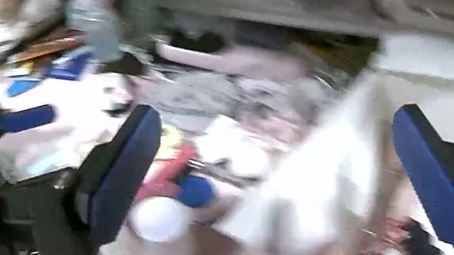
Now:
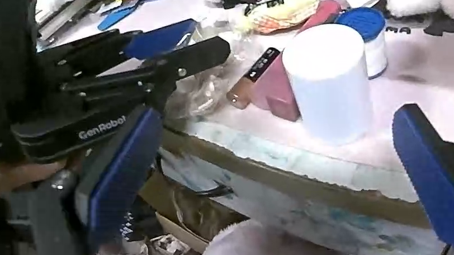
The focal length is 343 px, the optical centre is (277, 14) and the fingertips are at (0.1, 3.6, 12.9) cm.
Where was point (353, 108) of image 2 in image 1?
[178, 254]
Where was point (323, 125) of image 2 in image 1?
[160, 254]
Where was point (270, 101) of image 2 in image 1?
[128, 227]
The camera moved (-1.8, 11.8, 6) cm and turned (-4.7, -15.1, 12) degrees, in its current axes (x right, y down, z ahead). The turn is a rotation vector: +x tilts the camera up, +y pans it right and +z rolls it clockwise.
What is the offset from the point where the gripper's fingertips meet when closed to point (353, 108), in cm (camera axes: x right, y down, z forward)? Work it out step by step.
Match in image 1: (178, 254)
Lens distortion: too large to triangulate
Depth by eye ≈ 15.8 cm
Right of the camera ≈ 3.6 cm
Down from the camera ≈ 4.5 cm
Offset = (right, down, depth) - fingertips = (3.6, 4.5, 15.8) - (0.1, 3.6, 12.9) = (3.5, 0.9, 2.9) cm
Between the fingers? no
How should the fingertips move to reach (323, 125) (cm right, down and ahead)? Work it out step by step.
Match in image 1: (160, 254)
Lens distortion: too large to triangulate
Depth by eye ≈ 16.5 cm
Right of the camera ≈ 2.3 cm
Down from the camera ≈ 5.6 cm
Offset = (right, down, depth) - fingertips = (2.3, 5.6, 16.5) - (0.1, 3.6, 12.9) = (2.2, 2.0, 3.6) cm
Between the fingers? no
